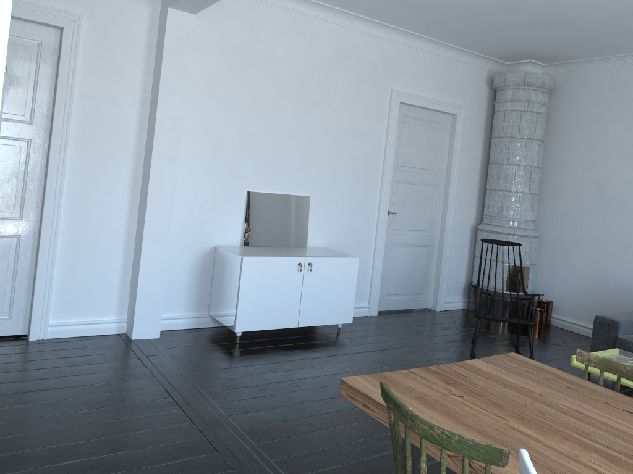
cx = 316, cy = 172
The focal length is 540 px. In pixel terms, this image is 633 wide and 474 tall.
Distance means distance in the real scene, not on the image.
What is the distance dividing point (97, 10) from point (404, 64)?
3.20 m

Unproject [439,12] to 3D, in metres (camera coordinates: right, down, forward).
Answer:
(1.16, -1.50, 5.13)

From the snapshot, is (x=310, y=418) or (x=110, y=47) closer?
(x=310, y=418)

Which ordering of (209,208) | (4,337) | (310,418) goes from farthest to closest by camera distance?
1. (209,208)
2. (4,337)
3. (310,418)

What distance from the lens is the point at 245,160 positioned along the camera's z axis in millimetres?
4984

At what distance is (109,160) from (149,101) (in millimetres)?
577

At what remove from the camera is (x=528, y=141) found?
20.7ft

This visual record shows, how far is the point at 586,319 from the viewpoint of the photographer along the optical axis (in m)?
6.05

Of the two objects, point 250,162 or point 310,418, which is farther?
point 250,162

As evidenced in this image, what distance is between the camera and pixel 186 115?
4.65 meters

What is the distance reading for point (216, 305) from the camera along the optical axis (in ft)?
15.5

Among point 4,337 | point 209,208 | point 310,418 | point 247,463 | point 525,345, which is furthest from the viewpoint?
point 525,345

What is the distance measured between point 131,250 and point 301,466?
7.89ft

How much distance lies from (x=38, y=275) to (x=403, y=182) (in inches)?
148

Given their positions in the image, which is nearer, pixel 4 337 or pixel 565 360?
pixel 4 337

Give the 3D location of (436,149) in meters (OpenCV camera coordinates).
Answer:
(1.42, -0.27, 6.41)

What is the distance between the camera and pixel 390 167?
5922 millimetres

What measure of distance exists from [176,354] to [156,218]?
1.06 m

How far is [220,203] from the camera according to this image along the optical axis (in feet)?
16.0

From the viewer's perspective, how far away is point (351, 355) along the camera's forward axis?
177 inches

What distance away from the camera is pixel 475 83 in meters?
6.65

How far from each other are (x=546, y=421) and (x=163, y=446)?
74.3 inches

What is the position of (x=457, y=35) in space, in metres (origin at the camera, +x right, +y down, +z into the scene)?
(1.50, -1.46, 5.81)
